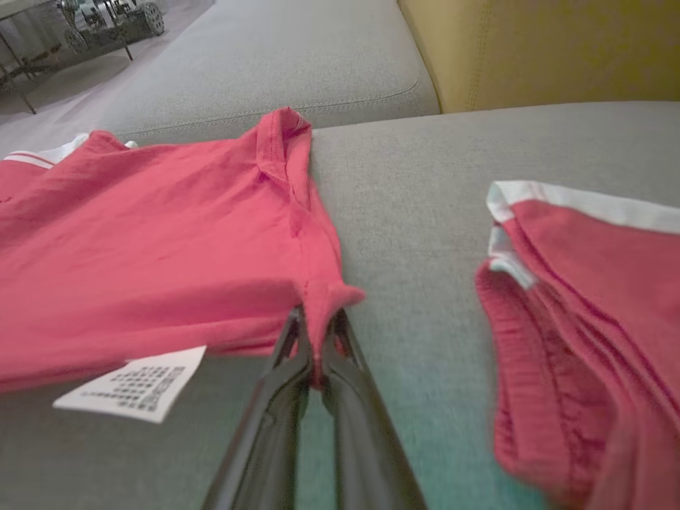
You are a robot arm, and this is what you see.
Distance of the point at x=86, y=166 from the lens in m? Answer in JSON.
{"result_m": 0.256}
In the actual world, the point at x=572, y=355 is how far from the point at x=261, y=318 in m? Answer in JSON.
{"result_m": 0.133}
Which would the camera see as farther away: the point at x=524, y=269 or the point at x=245, y=248? Answer in JSON.
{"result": "point at x=245, y=248"}
Which sits further from the lens, the point at x=572, y=355 or the point at x=155, y=248? Answer in JSON.
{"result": "point at x=155, y=248"}
Tell me how far into the scene the point at x=338, y=119 sits, measured from the camera. Answer in m. Answer in JSON.
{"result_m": 0.513}
I want to know how far the point at x=261, y=318 is from the camera. Answer in m. Answer in JSON.
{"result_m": 0.173}
